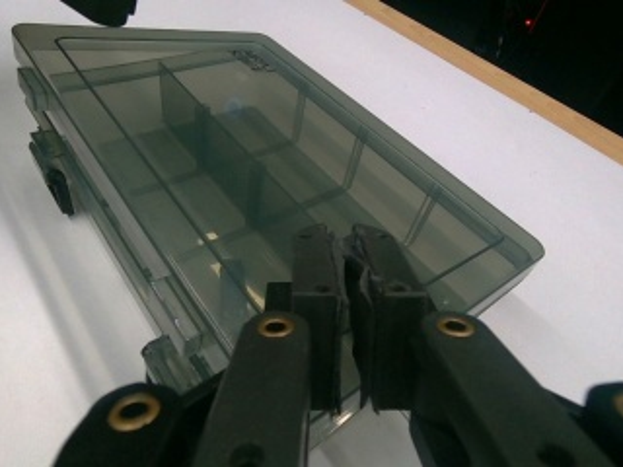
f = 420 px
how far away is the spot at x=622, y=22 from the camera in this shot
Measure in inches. Roughly 51.2 in.
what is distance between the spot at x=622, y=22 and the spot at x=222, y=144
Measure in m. Approximately 1.597 m.
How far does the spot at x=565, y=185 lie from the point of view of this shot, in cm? Looks like 28.4 cm.
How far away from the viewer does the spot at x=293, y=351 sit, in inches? The depth is 2.4 in.
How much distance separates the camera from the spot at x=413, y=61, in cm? Estimated at 37.9 cm.
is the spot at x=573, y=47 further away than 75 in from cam nope
